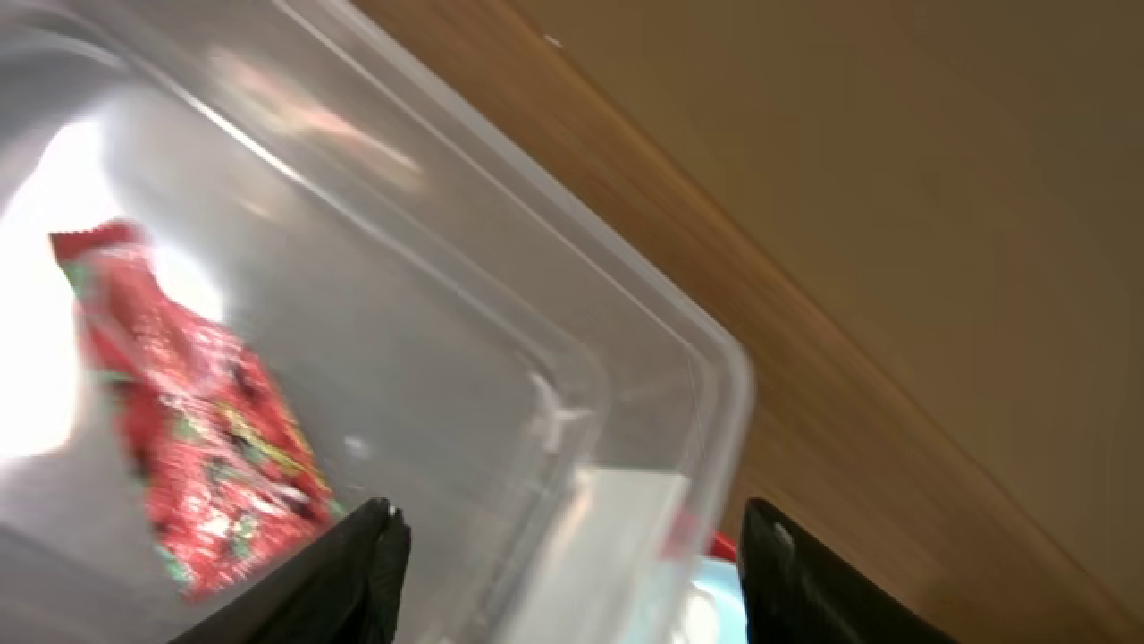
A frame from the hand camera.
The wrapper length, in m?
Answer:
0.142 meters
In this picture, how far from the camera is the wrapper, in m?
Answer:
0.212 meters
